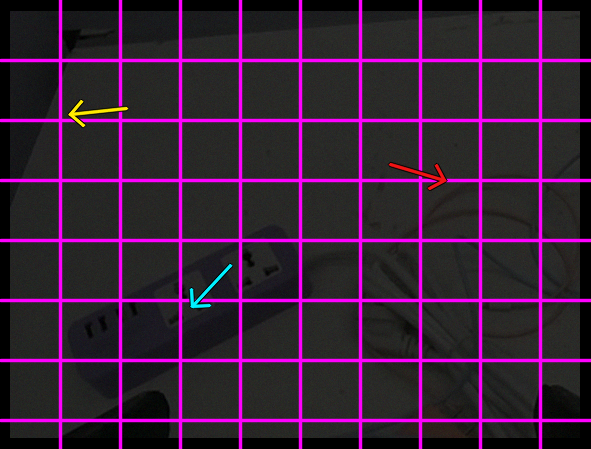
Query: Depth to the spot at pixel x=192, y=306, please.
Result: 42.0 cm
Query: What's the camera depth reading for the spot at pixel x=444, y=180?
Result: 47.7 cm
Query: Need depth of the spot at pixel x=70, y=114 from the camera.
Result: 61.8 cm
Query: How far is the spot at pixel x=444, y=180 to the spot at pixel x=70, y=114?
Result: 35.1 cm
